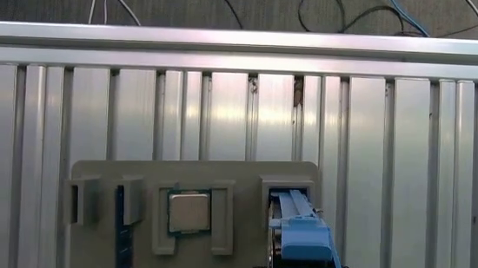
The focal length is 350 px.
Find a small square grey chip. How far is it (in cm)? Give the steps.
Position in the image: (189, 212)
Edge pixels: (189, 191), (189, 232)
Span in pixels = 232 - 191 = 41 px
Actual span ≈ 3.4 cm
Distance = focal length * actual span / span in pixels = 350 * 3.4 / 41 = 29.0 cm
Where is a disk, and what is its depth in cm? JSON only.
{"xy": [300, 241], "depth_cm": 12.5}
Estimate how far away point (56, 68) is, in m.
0.297
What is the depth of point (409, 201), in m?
0.301
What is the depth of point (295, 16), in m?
1.159
